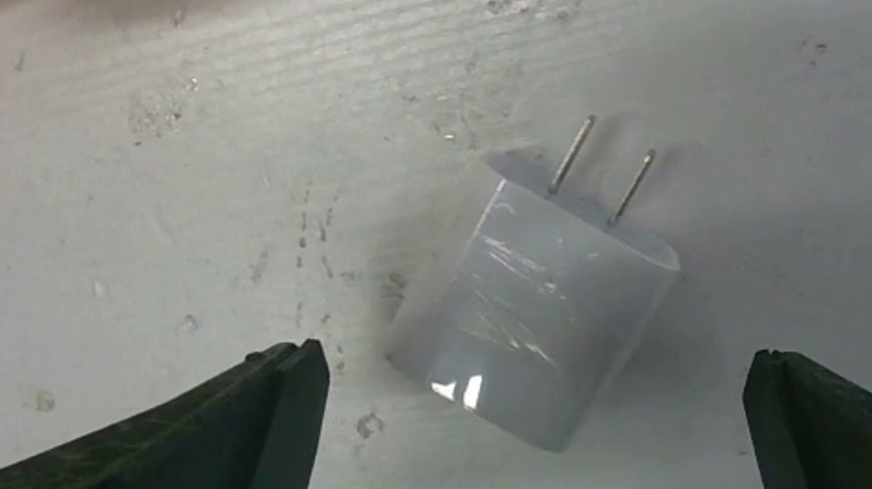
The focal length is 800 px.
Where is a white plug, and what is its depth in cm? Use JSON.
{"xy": [543, 282], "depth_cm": 14.0}
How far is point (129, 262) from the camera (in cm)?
17.4
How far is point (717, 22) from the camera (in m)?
0.153
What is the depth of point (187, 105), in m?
0.164
